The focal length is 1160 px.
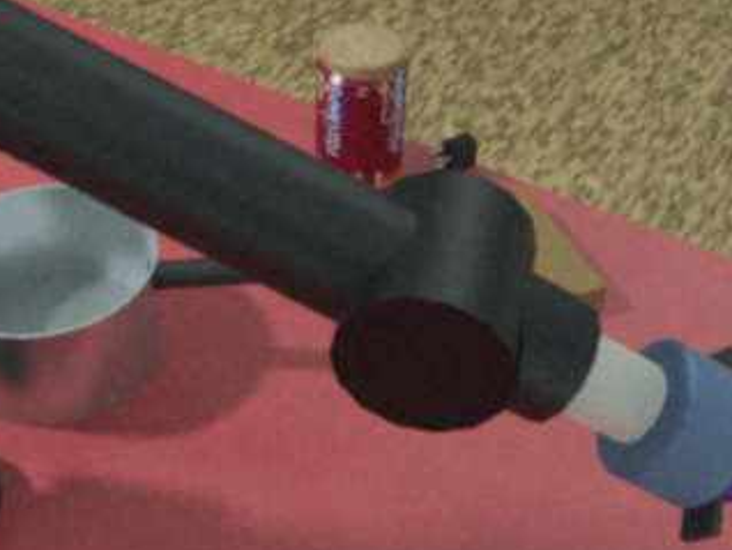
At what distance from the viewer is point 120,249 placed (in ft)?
3.13

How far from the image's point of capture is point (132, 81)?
510mm

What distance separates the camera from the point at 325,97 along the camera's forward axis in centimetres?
102.7

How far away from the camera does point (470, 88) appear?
2.52 metres

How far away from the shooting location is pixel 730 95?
2.53 metres

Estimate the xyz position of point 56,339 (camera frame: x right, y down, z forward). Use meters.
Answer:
(-0.214, 0.044, 0.810)

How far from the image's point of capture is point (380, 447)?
34.12 inches

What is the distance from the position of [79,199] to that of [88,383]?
0.534ft

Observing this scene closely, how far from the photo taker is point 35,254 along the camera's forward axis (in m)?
0.96

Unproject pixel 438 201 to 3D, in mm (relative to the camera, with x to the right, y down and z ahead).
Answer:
(33, -34, 533)

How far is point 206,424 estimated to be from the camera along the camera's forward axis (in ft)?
2.88

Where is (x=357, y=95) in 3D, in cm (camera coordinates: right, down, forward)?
(-0.7, -15.7, 100.8)

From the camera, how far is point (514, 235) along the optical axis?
53.7cm
